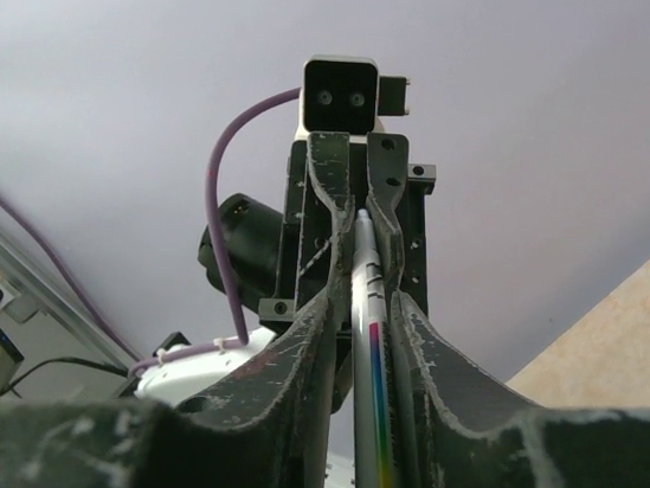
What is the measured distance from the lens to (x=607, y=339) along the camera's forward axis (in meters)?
0.637

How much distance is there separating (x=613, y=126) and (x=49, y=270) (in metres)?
0.839

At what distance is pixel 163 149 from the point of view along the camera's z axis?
2.385 ft

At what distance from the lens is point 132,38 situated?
2.288 feet

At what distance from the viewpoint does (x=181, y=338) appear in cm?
53.9

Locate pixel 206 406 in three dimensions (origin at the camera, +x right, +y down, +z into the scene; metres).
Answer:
(-0.016, 0.022, 0.071)

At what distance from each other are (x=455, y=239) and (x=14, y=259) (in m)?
0.617

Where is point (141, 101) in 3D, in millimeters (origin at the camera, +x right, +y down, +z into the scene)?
(-245, -193, 714)

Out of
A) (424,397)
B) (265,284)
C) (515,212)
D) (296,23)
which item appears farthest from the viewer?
(515,212)

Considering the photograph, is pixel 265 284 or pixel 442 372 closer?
pixel 442 372

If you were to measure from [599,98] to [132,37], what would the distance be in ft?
2.148

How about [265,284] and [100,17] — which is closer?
[265,284]

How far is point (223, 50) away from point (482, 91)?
0.361 m

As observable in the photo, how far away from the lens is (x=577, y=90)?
2.286ft

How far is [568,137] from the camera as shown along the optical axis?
2.331ft

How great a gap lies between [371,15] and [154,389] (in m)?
0.531

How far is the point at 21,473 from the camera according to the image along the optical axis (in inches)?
1.30

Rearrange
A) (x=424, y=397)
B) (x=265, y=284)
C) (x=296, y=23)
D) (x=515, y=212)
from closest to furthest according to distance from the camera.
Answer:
(x=424, y=397), (x=265, y=284), (x=296, y=23), (x=515, y=212)

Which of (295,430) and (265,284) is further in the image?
(265,284)

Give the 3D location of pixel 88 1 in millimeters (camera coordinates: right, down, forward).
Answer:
(-306, -316, 689)

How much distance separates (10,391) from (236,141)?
0.459 metres

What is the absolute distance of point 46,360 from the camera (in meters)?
0.767

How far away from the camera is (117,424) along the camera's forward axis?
3.4 cm
